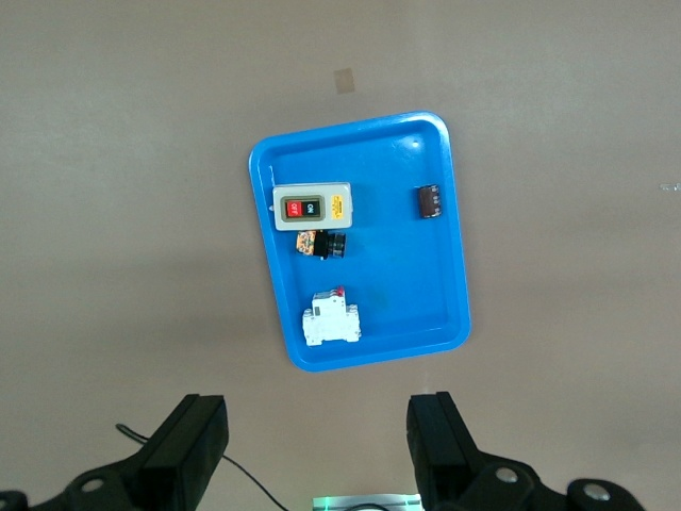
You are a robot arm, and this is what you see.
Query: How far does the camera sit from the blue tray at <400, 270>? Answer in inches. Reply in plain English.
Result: The estimated depth of the blue tray at <400, 270> from the camera is 23.6 inches.
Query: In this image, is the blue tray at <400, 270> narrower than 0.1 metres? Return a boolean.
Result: False
